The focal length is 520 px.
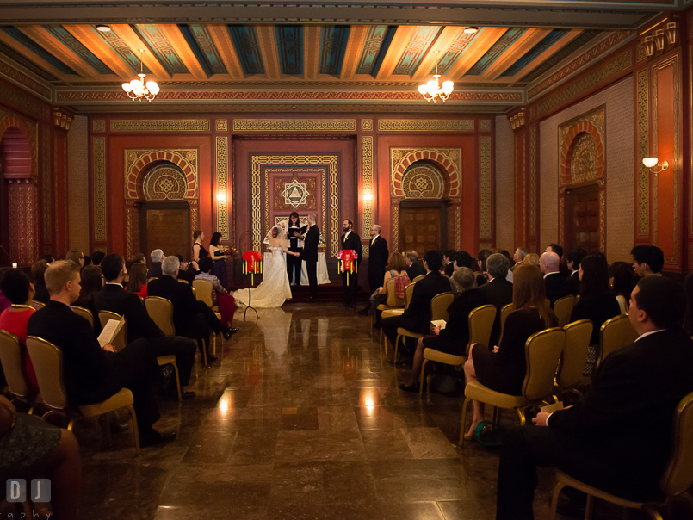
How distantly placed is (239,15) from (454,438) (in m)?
5.54

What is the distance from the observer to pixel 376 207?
1153cm

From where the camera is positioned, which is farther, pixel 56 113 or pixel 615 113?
pixel 56 113

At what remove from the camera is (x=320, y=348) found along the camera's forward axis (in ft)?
19.8

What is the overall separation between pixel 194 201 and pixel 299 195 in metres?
2.28

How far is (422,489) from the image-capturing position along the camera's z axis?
105 inches

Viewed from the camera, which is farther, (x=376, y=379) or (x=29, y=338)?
(x=376, y=379)

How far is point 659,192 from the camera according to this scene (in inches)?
277

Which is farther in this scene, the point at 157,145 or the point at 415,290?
the point at 157,145

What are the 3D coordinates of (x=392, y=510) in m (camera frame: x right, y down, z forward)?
(0.22, 1.17, 2.47)

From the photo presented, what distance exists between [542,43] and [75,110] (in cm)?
915

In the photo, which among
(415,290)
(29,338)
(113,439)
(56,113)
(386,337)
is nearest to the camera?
(29,338)

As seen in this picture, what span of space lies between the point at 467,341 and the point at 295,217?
6.89 metres

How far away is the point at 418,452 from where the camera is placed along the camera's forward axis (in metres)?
3.16

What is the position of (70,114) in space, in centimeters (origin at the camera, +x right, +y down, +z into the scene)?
(-575, -302, 1066)

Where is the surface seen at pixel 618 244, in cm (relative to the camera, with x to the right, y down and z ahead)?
(416, -24, 822)

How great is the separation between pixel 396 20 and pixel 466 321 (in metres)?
4.42

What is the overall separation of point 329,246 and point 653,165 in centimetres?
650

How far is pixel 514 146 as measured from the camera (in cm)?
1161

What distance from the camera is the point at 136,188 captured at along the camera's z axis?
11255 mm

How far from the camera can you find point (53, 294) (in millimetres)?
2690

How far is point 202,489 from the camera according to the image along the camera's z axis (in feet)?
8.69

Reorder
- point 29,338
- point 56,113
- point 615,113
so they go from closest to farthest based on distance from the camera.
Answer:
point 29,338
point 615,113
point 56,113
